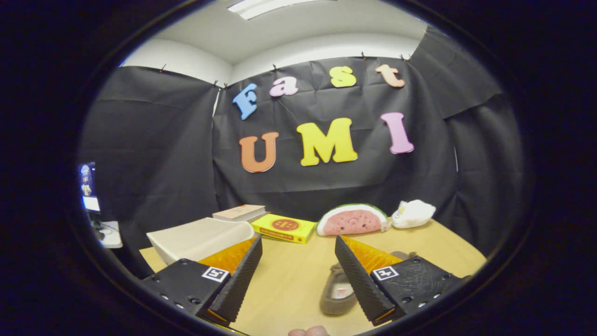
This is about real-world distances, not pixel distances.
how far is it the spot at (183, 151) to the spot at (263, 124)
Round it.
71 centimetres.

Say the depth of the spot at (402, 233). Round it.
45 centimetres.

Is the spot at (303, 107) nearer to the point the photo was taken from than the spot at (262, 271)? (yes/no)
No.

What's the distance from my viewpoint to the spot at (338, 171)? Round it.
90 centimetres.

